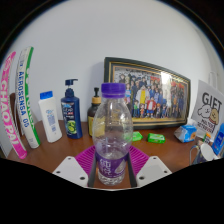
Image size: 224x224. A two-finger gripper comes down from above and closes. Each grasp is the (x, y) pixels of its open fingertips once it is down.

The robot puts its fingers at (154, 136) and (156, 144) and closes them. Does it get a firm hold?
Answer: Yes

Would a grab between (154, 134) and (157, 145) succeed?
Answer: Yes

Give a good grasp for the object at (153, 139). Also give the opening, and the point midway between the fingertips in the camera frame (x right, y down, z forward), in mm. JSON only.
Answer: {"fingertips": [[146, 140], [164, 142]], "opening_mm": 90, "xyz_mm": [192, 133, 336]}

